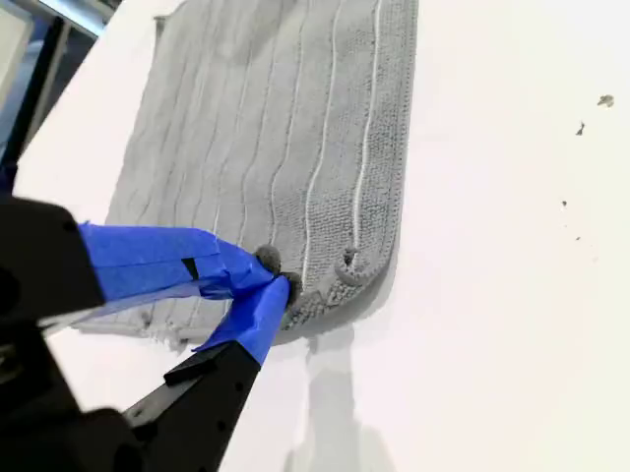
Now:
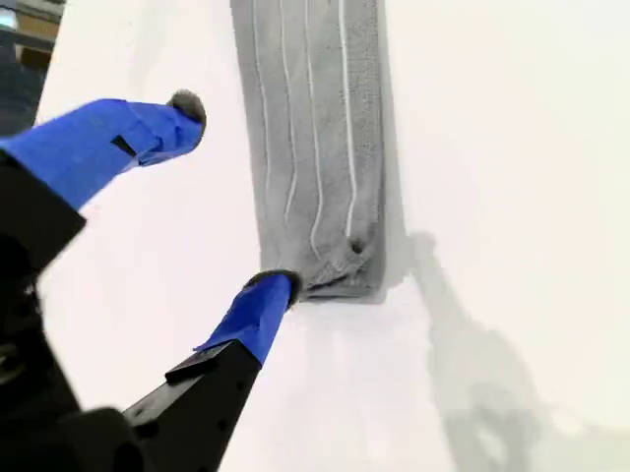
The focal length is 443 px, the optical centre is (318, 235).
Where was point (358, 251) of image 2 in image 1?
moved
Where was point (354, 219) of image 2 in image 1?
moved
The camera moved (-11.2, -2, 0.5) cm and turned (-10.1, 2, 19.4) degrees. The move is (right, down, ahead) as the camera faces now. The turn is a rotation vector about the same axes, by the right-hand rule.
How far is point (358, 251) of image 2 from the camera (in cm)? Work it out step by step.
Match in image 1: it moved, so can't triangulate
Depth by eye ≈ 21.9 cm
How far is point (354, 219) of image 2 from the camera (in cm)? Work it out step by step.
Match in image 1: it moved, so can't triangulate
Depth by eye ≈ 21.9 cm
